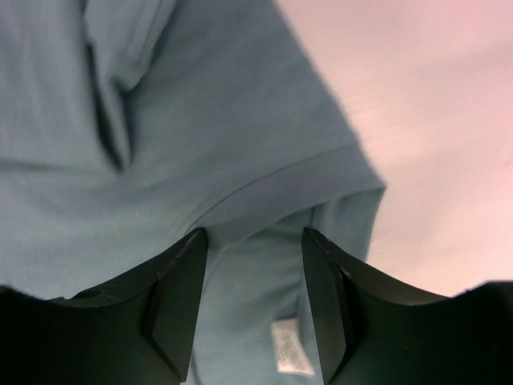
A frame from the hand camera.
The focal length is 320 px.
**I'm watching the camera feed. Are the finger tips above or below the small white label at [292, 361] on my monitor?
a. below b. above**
b

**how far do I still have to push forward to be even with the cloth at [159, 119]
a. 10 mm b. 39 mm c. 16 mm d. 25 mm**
b

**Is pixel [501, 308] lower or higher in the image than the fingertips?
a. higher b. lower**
b

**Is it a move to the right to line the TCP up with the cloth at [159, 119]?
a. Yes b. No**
b

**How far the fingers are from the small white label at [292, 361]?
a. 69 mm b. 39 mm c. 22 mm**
a

